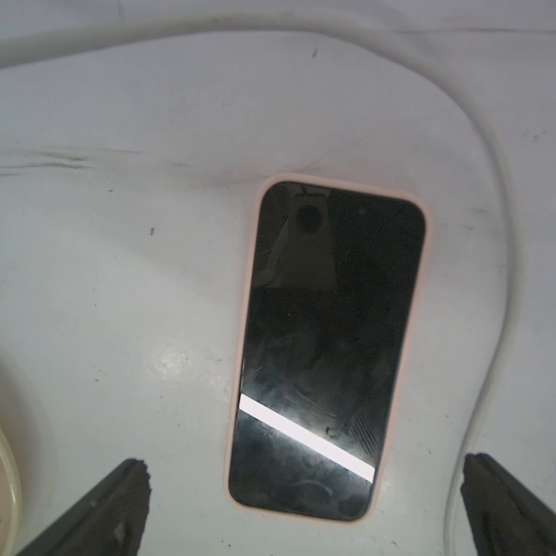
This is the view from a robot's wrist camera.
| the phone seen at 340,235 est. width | 7.4 centimeters |
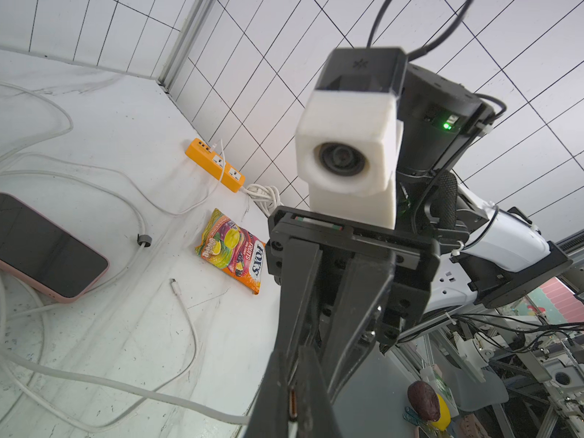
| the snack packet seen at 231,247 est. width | 14.1 centimeters |
